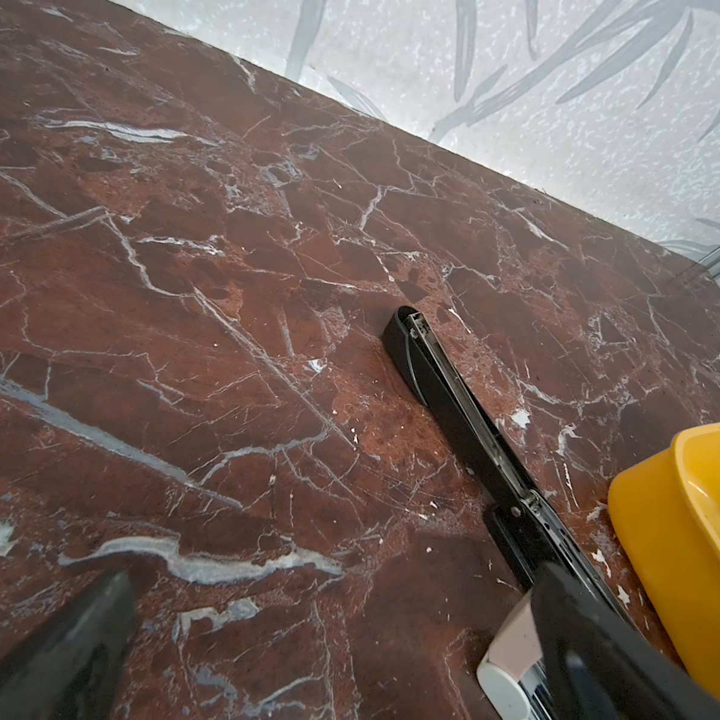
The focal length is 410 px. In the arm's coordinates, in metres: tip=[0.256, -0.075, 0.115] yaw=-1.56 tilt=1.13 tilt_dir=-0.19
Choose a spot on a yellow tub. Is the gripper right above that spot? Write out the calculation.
Yellow tub: at (707, 548)
Spot straight below the gripper: (229, 631)
Gap right in the picture ≈ 0.268 m
Gap up in the picture ≈ 0.039 m
Picture right, in the arm's axes = (cos(yaw), sin(yaw)) = (cos(-1.56), sin(-1.56)) = (0.011, -1.000)
Picture up, in the arm's axes = (-sin(yaw), cos(yaw)) = (1.000, 0.011)
Move = gap right * picture right + gap up * picture up = 0.268 * (0.011, -1.000) + 0.039 * (1.000, 0.011) = (0.042, -0.268) m
New position = tip + move = (0.256, -0.075) + (0.042, -0.268) = (0.298, -0.343) m
Length of the move = sqrt(0.042^2 + (-0.268)^2) = 0.271 m
Lined up (within 0.02 m)? 0.271 >= 0.02, so no
